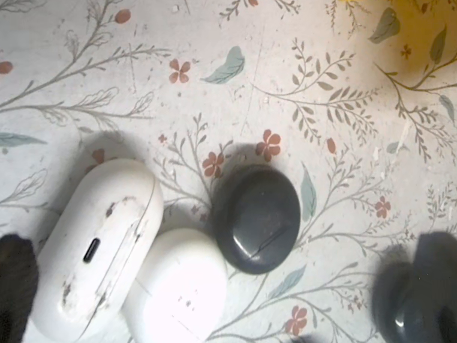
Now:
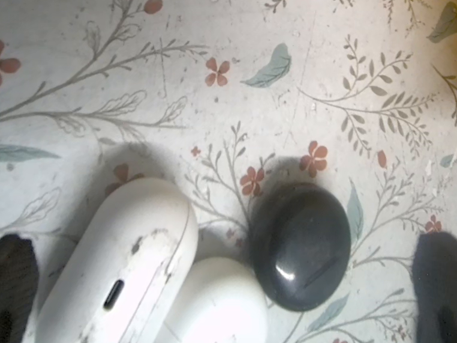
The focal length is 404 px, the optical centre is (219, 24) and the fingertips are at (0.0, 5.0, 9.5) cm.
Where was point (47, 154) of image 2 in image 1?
[35, 140]
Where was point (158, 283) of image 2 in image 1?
[128, 242]
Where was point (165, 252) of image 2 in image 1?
[134, 216]
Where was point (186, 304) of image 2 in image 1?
[155, 264]
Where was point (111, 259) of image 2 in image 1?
[89, 221]
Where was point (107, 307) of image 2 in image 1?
[86, 260]
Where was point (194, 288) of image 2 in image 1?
[162, 251]
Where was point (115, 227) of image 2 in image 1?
[92, 196]
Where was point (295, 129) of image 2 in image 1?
[251, 119]
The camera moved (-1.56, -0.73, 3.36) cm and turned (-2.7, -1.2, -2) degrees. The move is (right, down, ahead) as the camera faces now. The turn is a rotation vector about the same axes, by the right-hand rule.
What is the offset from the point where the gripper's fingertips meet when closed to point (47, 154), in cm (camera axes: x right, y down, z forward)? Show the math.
In image 1: (35, 140)
Lens distortion: small
With the camera's turn undone = (35, 140) rotated by (2.7, 1.2, 2) degrees = (44, 113)
Disparity in y = 113 - 154 = -41 px
Pixels from centre = 113 - 24 = 89 px
Depth = (focal length * move down - pixels from centre * move ahead) / disparity = (404 * (-0.73) - 89 * 3.36) / (-41) = (-294.92 - 299.04) / (-41) = -593.96 / (-41) = 14.5 cm
Right of the camera ≈ -6.2 cm
Down from the camera ≈ 4.3 cm
From the fingertips = (right, down, depth) - fingertips = (-6.2, 4.3, 14.5) - (0.0, 5.0, 9.5) = (-6.2, -0.7, 5.0) cm
Between the fingers? no
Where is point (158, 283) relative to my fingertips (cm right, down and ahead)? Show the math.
In image 1: (128, 242)
Lens distortion: small
With the camera's turn undone = (128, 242) rotated by (2.7, 1.2, 2) degrees = (132, 214)
Disparity in y = 214 - 283 = -69 px
Pixels from centre = 214 - 24 = 190 px
Depth = (focal length * move down - pixels from centre * move ahead) / disparity = (404 * (-0.73) - 190 * 3.36) / (-69) = (-294.92 - 638.4) / (-69) = -933.32 / (-69) = 13.5 cm
Right of the camera ≈ -2.0 cm
Down from the camera ≈ 8.1 cm
From the fingertips = (right, down, depth) - fingertips = (-2.0, 8.1, 13.5) - (0.0, 5.0, 9.5) = (-2.0, 3.1, 4.0) cm
Between the fingers? no
